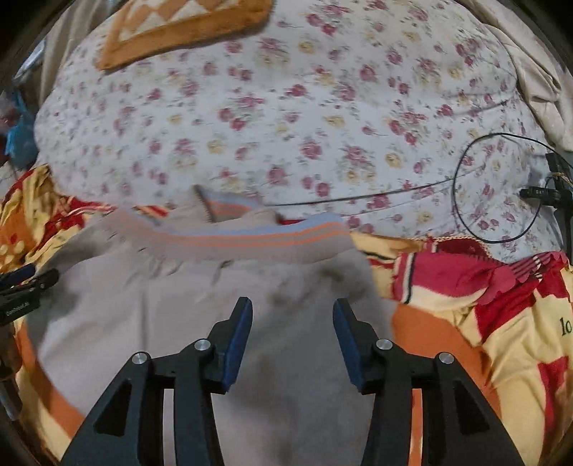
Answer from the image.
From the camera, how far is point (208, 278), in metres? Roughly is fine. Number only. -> 0.19
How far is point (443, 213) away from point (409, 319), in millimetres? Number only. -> 186
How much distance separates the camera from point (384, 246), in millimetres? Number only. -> 302
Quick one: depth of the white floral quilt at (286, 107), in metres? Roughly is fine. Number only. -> 0.28
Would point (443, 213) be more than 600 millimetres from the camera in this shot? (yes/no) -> No
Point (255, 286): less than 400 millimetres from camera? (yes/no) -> Yes
